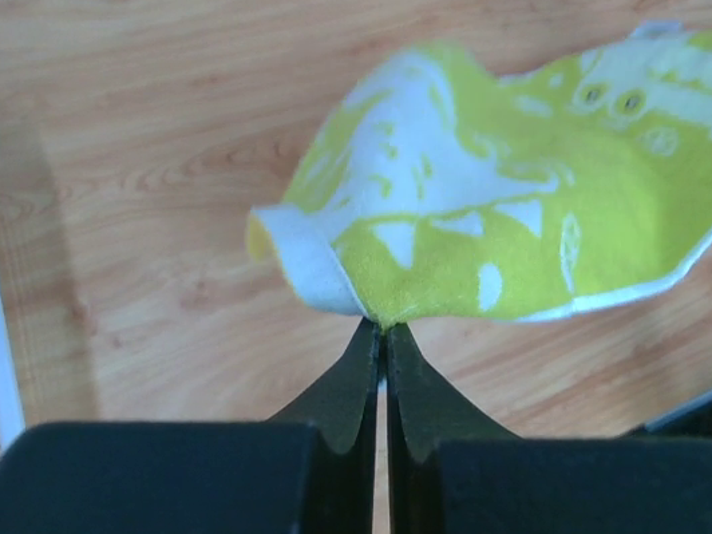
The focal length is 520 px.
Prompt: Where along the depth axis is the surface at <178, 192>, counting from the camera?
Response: approx. 44.0 centimeters

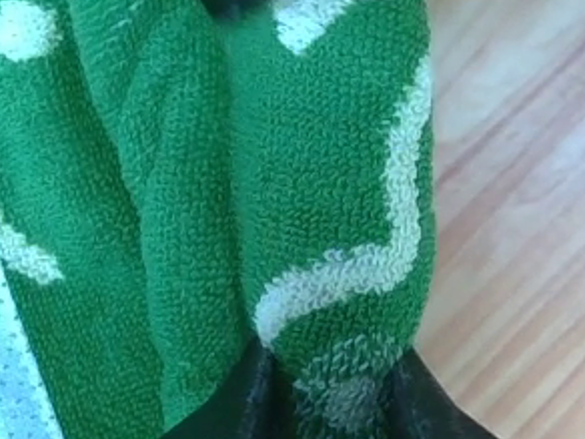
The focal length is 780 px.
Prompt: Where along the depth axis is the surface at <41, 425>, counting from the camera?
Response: approx. 14.8 centimeters

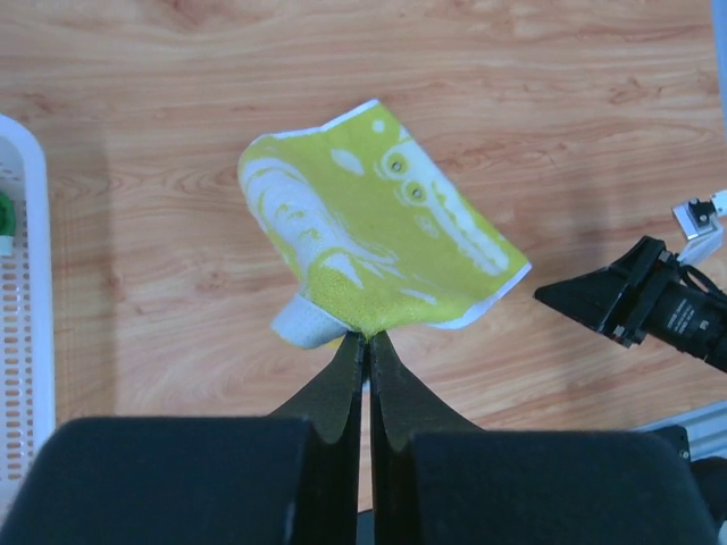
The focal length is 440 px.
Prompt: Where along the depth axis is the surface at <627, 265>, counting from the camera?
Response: approx. 41.2 centimeters

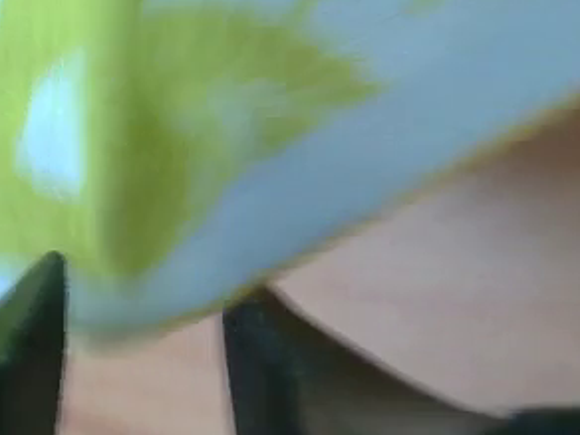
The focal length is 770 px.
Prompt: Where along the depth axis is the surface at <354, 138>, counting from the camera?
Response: approx. 14.7 centimeters

